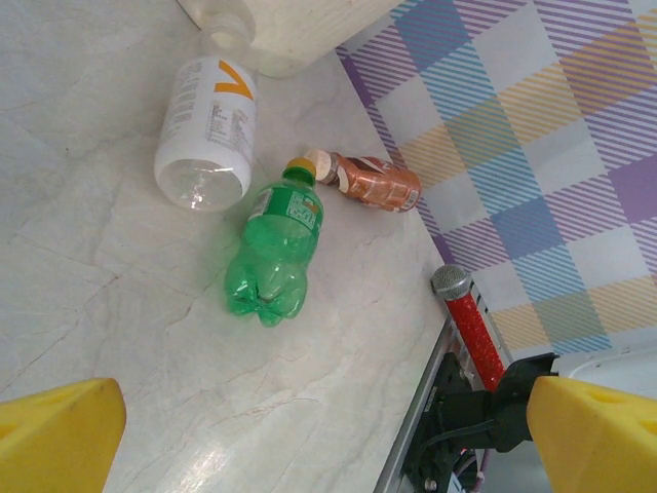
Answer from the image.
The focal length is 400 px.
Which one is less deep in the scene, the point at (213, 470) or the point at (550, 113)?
the point at (213, 470)
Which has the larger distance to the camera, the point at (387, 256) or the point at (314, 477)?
the point at (387, 256)
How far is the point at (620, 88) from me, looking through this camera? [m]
around 0.536 m
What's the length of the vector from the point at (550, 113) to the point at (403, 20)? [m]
around 0.263 m
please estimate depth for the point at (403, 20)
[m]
around 0.620 m
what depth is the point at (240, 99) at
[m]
around 0.294 m
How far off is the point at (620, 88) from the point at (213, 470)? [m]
around 0.654 m
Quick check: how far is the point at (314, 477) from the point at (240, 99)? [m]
around 0.299 m
